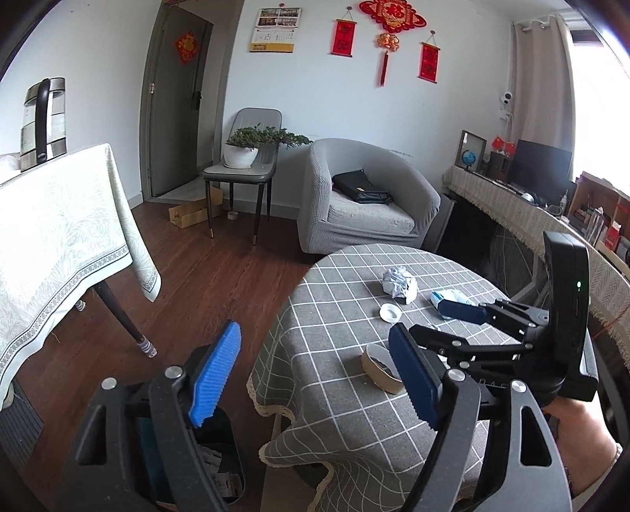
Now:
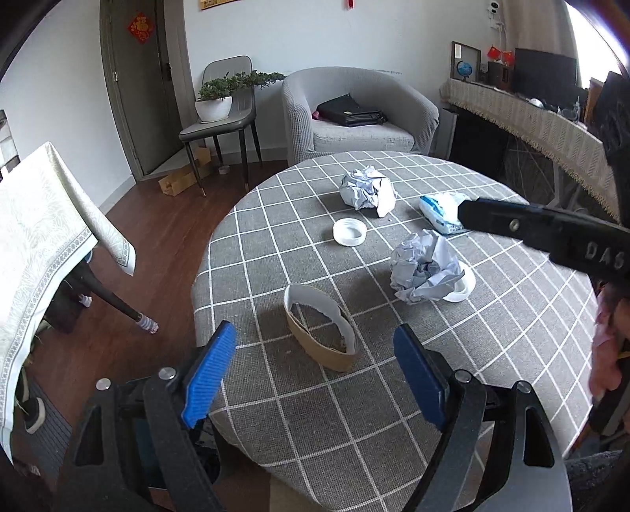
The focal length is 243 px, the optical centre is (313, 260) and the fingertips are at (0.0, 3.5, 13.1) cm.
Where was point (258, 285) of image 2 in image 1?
[338, 342]
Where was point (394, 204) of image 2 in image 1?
[415, 296]
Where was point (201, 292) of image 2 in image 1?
[297, 342]
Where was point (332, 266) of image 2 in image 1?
[381, 334]
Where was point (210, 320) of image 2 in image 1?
[311, 363]
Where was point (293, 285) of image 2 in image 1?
[366, 345]
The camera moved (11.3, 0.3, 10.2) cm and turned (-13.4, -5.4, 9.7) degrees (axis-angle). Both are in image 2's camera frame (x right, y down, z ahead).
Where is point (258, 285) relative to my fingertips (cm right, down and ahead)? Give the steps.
Match in image 1: (338, 342)
Lens distortion: small
Corrected for the turn = (338, 342) rotated by (13.4, 5.4, -9.7) degrees = (368, 276)
Disparity in x = 368 − 258 = 110 px
Pixels from centre = 368 − 313 = 55 px
Depth = (focal length × move right − pixels from centre × move ahead) / disparity = (243 × 11.3 − 55 × 10.2) / 110 = (2745.9 − 561) / 110 = 2184.9 / 110 = 19.9 cm
Right of the camera = (x − centre x) × depth / focal length = (258 − 313) × 19.9 / 243 = -4.5 cm
Down from the camera = (y − centre y) × depth / focal length = (285 − 260) × 19.9 / 243 = 2.0 cm
From the fingertips = (right, down, depth) − fingertips = (-4.5, 2.0, 19.9) − (0.0, 3.5, 13.1) = (-4.5, -1.5, 6.8) cm
Would closing now pinch that exact spot? no
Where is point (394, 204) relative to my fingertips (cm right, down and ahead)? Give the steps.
Match in image 1: (415, 296)
Lens distortion: too large to triangulate
Estimated depth ≈ 25.0 cm
Right of the camera ≈ 8.9 cm
Down from the camera ≈ -6.2 cm
From the fingertips = (right, down, depth) − fingertips = (8.9, -6.2, 25.0) − (0.0, 3.5, 13.1) = (8.9, -9.7, 11.9) cm
Would closing now pinch that exact spot? no
